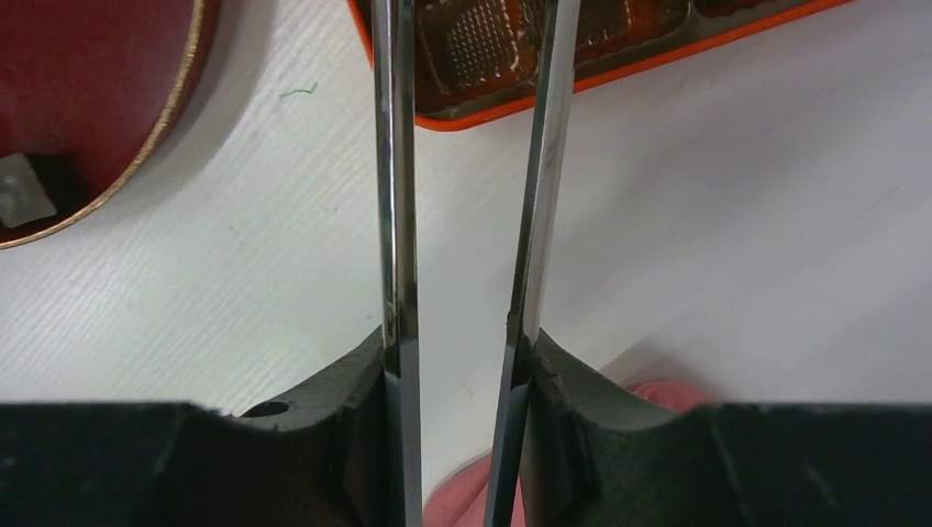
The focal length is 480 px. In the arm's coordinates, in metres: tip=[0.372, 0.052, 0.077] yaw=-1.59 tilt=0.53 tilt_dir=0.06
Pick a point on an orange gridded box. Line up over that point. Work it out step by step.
Orange gridded box: pixel (477, 52)
Where the gripper would land: (467, 247)
Gap right in the picture ≈ 0.003 m
Gap up in the picture ≈ 0.081 m
Picture right, in the arm's axes = (cos(yaw), sin(yaw)) = (cos(-1.59), sin(-1.59)) = (-0.019, -1.000)
Picture up, in the arm's axes = (-sin(yaw), cos(yaw)) = (1.000, -0.019)
Move = gap right × picture right + gap up × picture up = 0.003 × (-0.019, -1.000) + 0.081 × (1.000, -0.019) = (0.081, -0.005) m
Target = tip + move = (0.372, 0.052) + (0.081, -0.005) = (0.453, 0.047) m
Length of the move = √(0.081² + (-0.005)²) = 0.081 m
Lined up before the move (within 0.02 m)? 0.081 ≥ 0.02, so no
